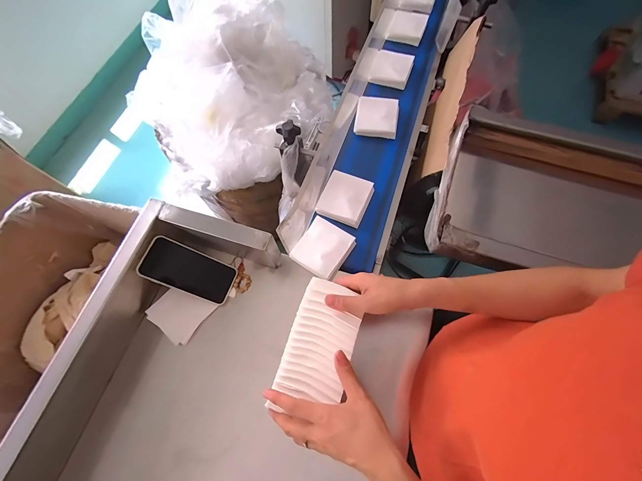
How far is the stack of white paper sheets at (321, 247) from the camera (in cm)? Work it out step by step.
Edges: (337, 226), (307, 270)
Physical span ≈ 9.9 cm
Span in pixels = √((337 - 307)² + (270 - 226)²) = 53 px
Focal length ≈ 290 px
Distance from the camera = focal length · physical span / span in pixels = 290 · 9.9 / 53 = 54.2 cm
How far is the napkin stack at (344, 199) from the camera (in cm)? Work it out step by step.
Edges: (353, 175), (336, 220)
Physical span ≈ 9.7 cm
Span in pixels = √((353 - 336)² + (220 - 175)²) = 48 px
Distance from the camera = focal length · physical span / span in pixels = 290 · 9.7 / 48 = 58.6 cm
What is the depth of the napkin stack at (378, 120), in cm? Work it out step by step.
Edges: (355, 114), (397, 120)
Physical span ≈ 9.5 cm
Span in pixels = √((397 - 355)² + (120 - 114)²) = 42 px
Distance from the camera = focal length · physical span / span in pixels = 290 · 9.5 / 42 = 65.6 cm
